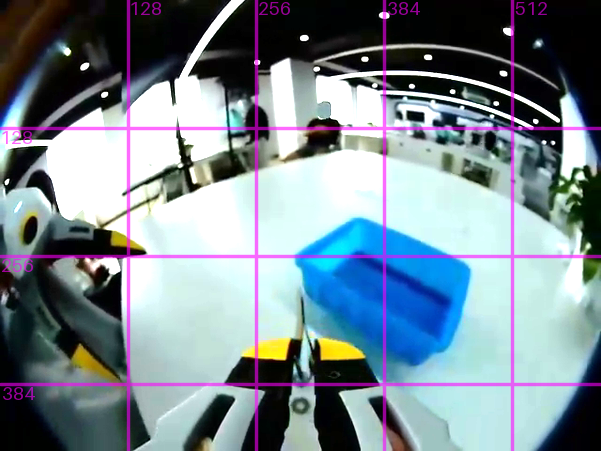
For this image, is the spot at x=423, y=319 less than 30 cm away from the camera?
Yep.
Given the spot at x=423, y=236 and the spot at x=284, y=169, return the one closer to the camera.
The closer one is the spot at x=423, y=236.
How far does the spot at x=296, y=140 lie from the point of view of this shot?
348.5 cm.
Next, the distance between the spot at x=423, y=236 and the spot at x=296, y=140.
Around 370.7 cm, point to point.
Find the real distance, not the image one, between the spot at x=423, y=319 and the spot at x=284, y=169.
About 70.1 cm.
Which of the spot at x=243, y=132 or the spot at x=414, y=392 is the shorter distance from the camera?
I'd say the spot at x=414, y=392.
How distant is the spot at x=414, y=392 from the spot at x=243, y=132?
I get 196.8 cm.
